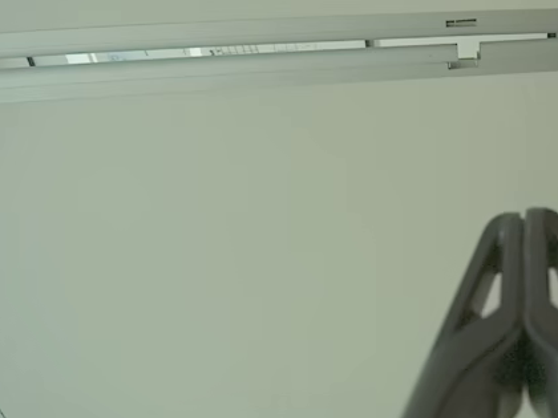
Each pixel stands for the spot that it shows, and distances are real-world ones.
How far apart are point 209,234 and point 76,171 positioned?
163 mm

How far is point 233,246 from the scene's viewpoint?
894mm

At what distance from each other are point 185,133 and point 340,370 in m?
0.412

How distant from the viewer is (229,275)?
0.918 m

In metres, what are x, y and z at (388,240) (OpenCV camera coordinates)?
(0.138, 0.043, 0.862)

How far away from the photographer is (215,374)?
101.4 centimetres

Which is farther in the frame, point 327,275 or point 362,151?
point 327,275

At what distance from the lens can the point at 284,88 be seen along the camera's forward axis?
0.769m

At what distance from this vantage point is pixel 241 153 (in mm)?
826

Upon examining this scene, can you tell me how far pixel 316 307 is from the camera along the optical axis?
0.929 m

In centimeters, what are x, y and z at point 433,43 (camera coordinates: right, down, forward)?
(16.4, -18.4, 71.0)

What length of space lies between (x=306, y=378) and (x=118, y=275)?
29.0 cm

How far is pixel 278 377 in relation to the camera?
1.005 meters

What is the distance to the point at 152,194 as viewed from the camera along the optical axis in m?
0.875

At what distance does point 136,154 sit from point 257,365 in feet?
1.135

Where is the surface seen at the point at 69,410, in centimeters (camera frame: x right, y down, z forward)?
(-28.5, 28.9, 109.6)

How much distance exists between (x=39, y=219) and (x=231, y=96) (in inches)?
11.47

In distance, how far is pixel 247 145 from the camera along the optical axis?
819mm

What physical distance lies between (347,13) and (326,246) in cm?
30.5

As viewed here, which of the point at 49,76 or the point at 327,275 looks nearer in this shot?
the point at 49,76
